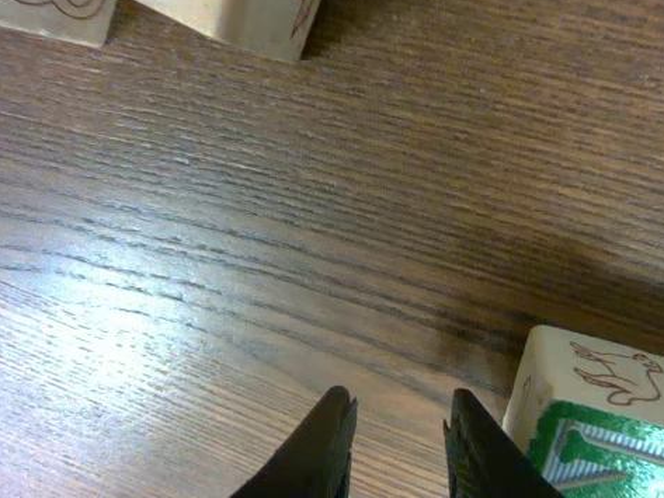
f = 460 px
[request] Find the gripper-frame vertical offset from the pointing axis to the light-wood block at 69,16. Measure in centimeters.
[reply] It's 7.5 cm up.
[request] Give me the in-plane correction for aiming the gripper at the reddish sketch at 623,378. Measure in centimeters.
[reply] Move 4.2 cm to the right and 1.4 cm up.
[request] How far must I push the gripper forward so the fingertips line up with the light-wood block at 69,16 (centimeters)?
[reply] Looks like 3.5 cm.
